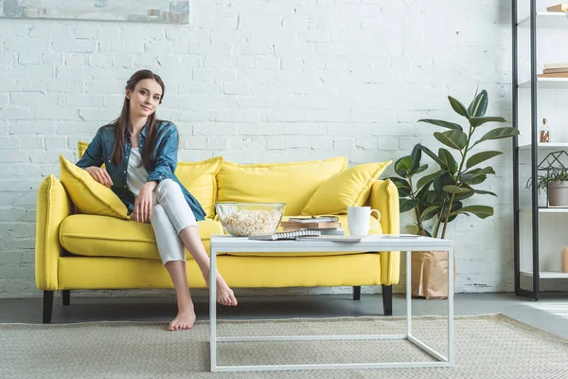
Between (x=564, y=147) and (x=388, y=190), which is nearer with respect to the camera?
(x=388, y=190)

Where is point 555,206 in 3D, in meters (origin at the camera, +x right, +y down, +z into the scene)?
(1.49, 0.09, 3.61)

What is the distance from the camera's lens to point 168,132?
2908mm

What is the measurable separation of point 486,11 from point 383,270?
1894 millimetres

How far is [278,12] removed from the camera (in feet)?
12.3

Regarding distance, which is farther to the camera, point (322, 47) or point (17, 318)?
point (322, 47)

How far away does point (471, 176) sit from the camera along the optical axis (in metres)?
3.46

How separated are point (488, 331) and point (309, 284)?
0.77 metres

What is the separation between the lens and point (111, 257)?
275 centimetres

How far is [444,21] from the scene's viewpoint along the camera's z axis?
12.7ft

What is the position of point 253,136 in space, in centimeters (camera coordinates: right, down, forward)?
(-18, -30, 373)

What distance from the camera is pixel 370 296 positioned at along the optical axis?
3.68m

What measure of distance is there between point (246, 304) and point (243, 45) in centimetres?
146

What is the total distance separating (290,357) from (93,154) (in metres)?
1.48

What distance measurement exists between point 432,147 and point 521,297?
98 centimetres

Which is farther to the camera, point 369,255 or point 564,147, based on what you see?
point 564,147

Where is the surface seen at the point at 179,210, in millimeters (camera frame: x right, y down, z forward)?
(-410, 83, 2564)

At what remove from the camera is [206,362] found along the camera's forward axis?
2.00m

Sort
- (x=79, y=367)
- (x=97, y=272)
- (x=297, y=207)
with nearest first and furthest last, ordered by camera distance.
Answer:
1. (x=79, y=367)
2. (x=97, y=272)
3. (x=297, y=207)

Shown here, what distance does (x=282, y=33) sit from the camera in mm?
3754

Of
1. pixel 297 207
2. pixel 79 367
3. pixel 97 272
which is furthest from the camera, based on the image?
pixel 297 207

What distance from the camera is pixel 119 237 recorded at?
8.87 feet

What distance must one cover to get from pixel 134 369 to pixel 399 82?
251cm
